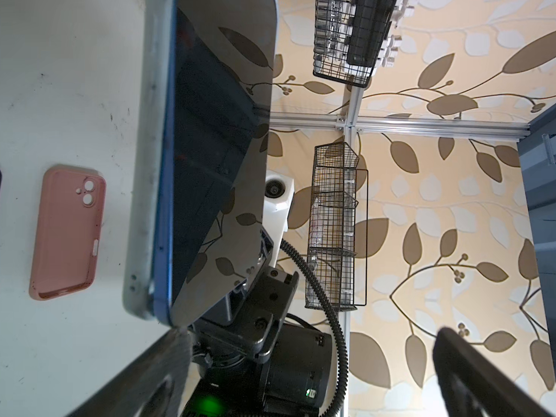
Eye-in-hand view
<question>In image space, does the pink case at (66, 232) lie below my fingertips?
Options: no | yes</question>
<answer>no</answer>
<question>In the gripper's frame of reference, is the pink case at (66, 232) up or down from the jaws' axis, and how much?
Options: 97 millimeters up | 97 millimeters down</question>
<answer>97 millimeters down</answer>
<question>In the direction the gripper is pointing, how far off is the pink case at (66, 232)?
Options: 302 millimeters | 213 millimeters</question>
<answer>213 millimeters</answer>
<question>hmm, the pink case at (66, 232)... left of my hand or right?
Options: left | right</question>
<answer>left</answer>
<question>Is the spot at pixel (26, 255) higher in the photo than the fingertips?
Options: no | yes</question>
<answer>yes</answer>
